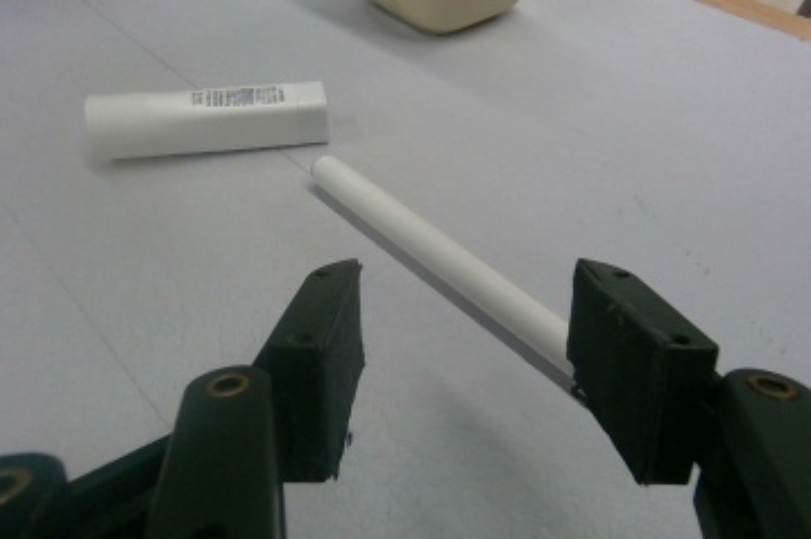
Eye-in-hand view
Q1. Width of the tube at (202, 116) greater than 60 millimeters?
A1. no

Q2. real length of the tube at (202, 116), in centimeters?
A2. 8.8 centimeters

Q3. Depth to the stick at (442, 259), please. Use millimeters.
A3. 164 millimeters

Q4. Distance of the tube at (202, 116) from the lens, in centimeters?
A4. 18.7 centimeters

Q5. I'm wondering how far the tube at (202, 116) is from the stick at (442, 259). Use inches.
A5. 4.3 inches

